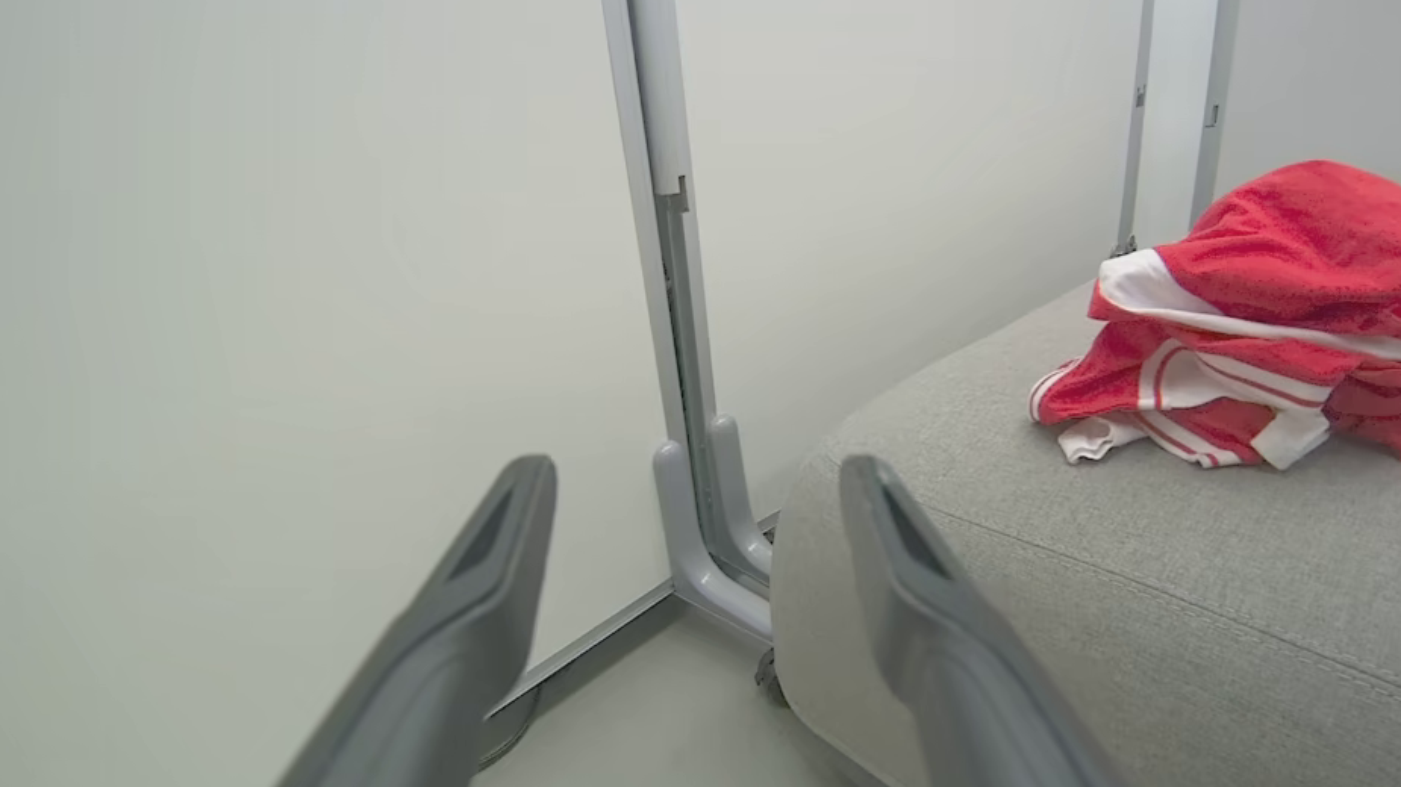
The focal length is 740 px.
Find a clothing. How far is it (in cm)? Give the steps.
Location: (1283, 338)
Endpoints: (1296, 164), (1305, 454)
Size in the image = √((1305 - 1296)² + (454 - 164)²) = 290 px
Physical size ≈ 15.2 cm
Depth = focal length · physical size / size in the image = 740 · 15.2 / 290 = 38.8 cm
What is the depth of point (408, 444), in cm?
59.1
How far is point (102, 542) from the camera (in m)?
0.464
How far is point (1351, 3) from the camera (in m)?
0.960
